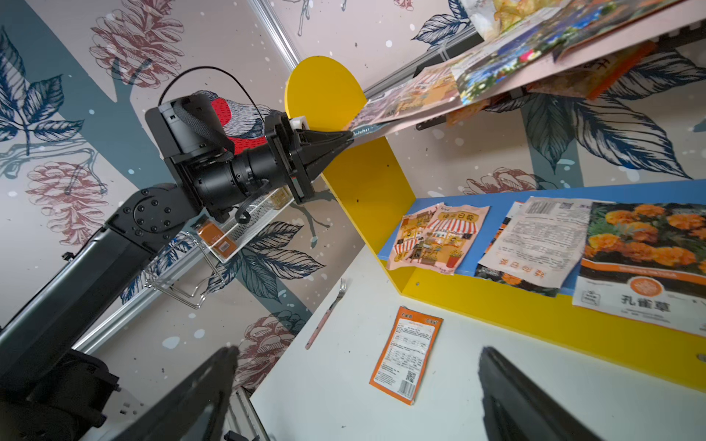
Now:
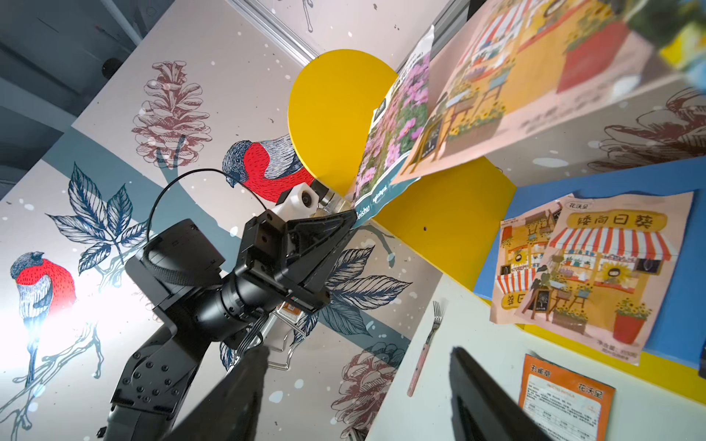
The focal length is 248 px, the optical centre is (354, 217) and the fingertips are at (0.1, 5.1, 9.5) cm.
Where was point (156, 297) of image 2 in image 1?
[167, 151]
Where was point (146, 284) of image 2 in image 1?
[159, 136]
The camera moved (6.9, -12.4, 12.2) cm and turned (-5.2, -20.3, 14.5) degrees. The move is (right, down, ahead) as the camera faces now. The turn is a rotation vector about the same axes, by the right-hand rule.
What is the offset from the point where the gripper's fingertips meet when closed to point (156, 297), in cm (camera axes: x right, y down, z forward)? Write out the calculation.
Match in image 1: (167, 151)
Lens distortion: small, but non-square pixels can throw off triangulation
Estimated depth ≈ 24.8 cm
Right of the camera ≈ -19.8 cm
Down from the camera ≈ 7.4 cm
From the fingertips = (right, down, depth) - fingertips = (-19.8, 7.4, 24.8) - (0.1, 5.1, 9.5) = (-19.9, 2.3, 15.3) cm
Between the fingers? no
